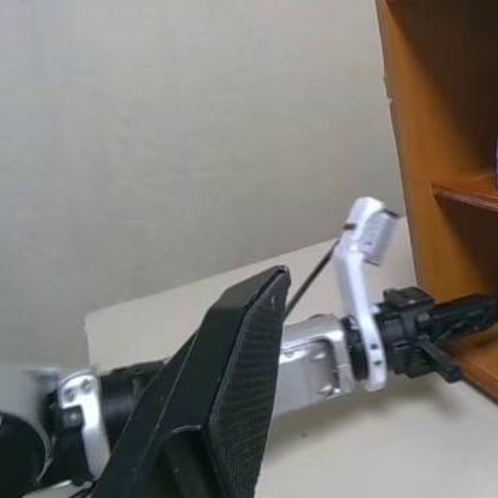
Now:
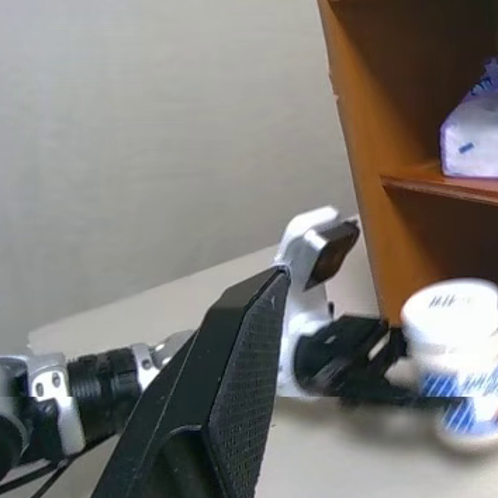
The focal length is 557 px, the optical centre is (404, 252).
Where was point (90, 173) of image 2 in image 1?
[154, 162]
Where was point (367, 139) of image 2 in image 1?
[420, 147]
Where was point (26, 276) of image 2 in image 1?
[89, 259]
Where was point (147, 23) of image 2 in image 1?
[216, 17]
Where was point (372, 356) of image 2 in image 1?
moved
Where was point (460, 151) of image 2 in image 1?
out of view
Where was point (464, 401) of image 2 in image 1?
moved
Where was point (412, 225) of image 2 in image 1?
[463, 238]
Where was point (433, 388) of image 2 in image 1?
moved
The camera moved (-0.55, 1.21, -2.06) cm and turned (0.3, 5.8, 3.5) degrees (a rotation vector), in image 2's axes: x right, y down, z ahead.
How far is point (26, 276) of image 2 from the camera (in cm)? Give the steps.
Same point in image 1: (89, 259)
Lens distortion: too large to triangulate
Estimated depth ≈ 85.3 cm
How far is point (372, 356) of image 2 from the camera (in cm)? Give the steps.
Same point in image 1: it moved, so can't triangulate
Estimated depth ≈ 34.7 cm
